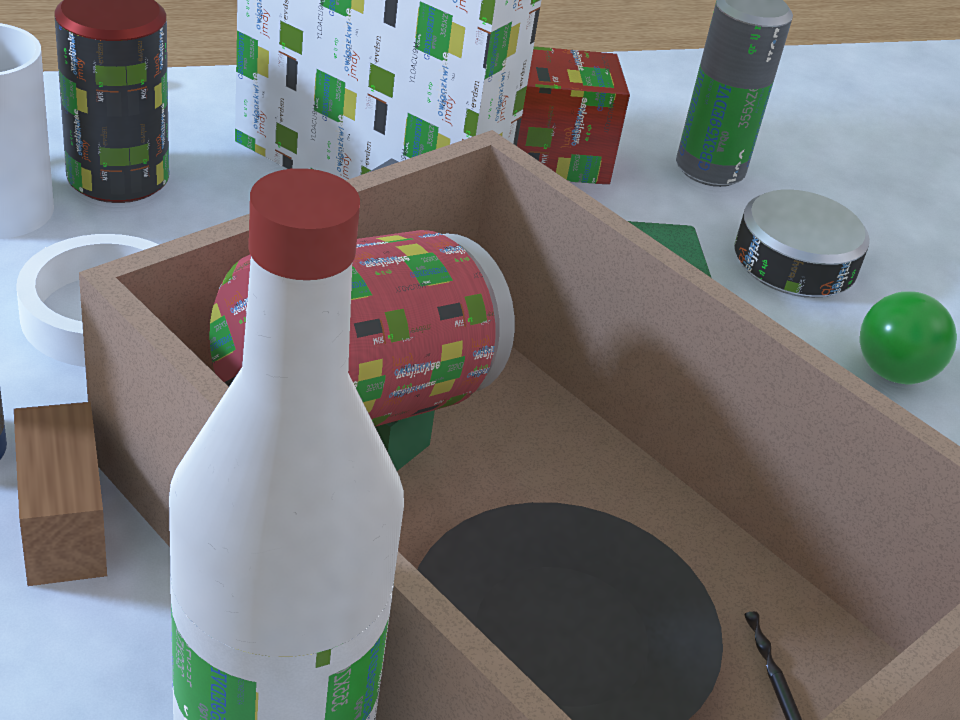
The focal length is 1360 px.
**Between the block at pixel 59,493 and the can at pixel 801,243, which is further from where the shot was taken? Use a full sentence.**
In this photo, of the can at pixel 801,243 and the block at pixel 59,493, the more distant one is the can.

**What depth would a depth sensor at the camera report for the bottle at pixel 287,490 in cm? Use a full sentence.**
The scene depth at the bottle at pixel 287,490 is 40.8 centimeters.

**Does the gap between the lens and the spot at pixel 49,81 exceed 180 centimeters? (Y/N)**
N

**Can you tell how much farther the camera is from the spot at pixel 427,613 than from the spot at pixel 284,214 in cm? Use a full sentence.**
Relative to the spot at pixel 284,214, the spot at pixel 427,613 is further back by 13.4 centimeters.

